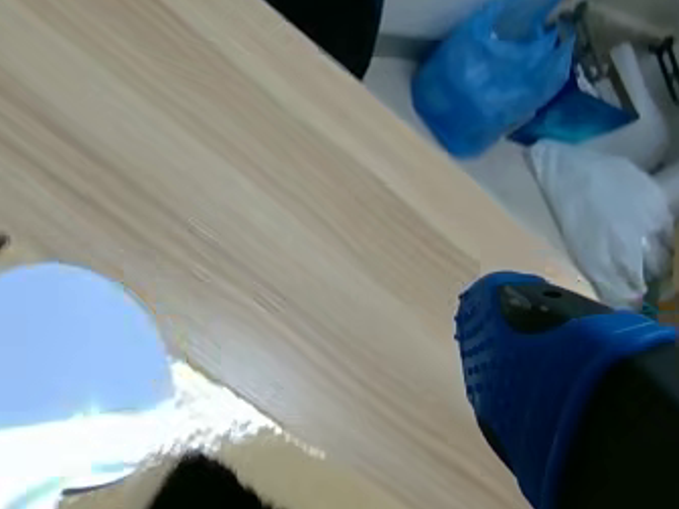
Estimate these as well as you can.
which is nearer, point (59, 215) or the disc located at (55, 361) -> The disc located at (55, 361)
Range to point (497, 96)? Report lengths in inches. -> About 73.7in
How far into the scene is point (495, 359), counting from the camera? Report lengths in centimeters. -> About 11.3cm
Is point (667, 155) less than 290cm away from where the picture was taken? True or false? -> True
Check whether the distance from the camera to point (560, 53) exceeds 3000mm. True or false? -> False
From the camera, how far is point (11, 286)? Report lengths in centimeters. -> About 22.4cm
